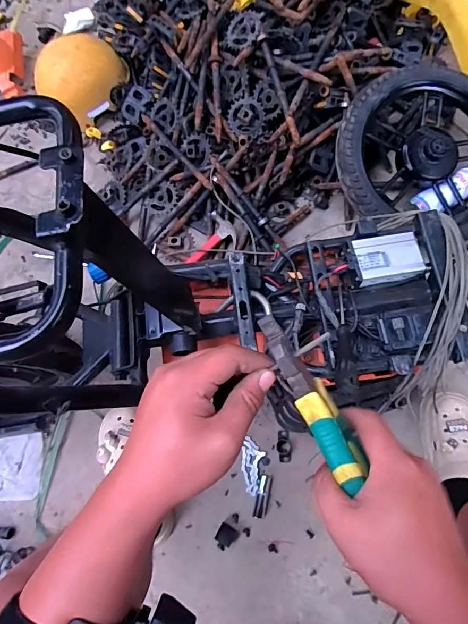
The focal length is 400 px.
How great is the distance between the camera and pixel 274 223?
0.938 meters

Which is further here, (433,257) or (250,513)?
(250,513)

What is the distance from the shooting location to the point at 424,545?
0.244 metres

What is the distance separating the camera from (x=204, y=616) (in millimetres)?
726

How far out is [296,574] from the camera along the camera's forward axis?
756 millimetres

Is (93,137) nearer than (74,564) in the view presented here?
No

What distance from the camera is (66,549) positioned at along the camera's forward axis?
25.9 centimetres

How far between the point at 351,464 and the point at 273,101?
0.888 meters

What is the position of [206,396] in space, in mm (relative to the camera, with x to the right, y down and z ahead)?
(-18, 56, 268)

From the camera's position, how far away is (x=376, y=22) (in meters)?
1.056

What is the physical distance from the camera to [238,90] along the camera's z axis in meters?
0.945

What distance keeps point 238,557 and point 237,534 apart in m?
0.039

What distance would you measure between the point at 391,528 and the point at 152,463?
0.510 feet

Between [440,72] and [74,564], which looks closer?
[74,564]

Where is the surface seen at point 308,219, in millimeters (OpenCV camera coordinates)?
(182, -225, 974)

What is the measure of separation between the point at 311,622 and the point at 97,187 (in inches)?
42.72

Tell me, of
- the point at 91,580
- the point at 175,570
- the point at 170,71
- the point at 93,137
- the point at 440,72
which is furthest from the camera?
the point at 93,137

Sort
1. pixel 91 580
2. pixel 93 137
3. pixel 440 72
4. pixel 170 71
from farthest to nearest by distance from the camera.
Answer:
pixel 93 137 > pixel 170 71 > pixel 440 72 > pixel 91 580

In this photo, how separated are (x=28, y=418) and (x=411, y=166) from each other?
884mm

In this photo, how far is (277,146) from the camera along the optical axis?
3.061ft

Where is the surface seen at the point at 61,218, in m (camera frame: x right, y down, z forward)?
(-0.115, -0.062, 0.268)

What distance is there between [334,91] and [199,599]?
1091 millimetres

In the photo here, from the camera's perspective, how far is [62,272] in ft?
0.898
